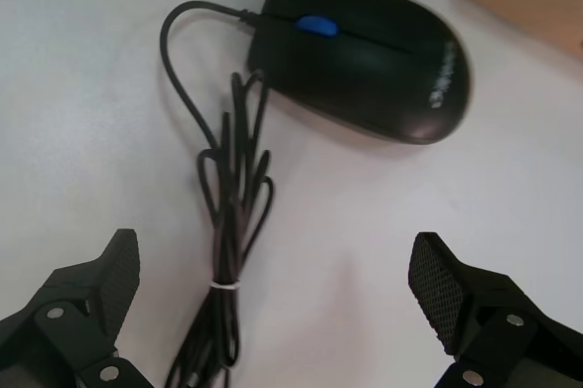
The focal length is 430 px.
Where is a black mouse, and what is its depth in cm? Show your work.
Pixel: (355, 50)
Edge pixels: (261, 14), (469, 97)
Span in the image = sqrt((469 - 261)^2 + (97 - 14)^2) = 224 px
Actual span ≈ 9.9 cm
Depth = focal length * actual span / span in the image = 430 * 9.9 / 224 = 19.0 cm
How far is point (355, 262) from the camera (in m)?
0.216
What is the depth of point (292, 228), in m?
0.209
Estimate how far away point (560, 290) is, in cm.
24.6
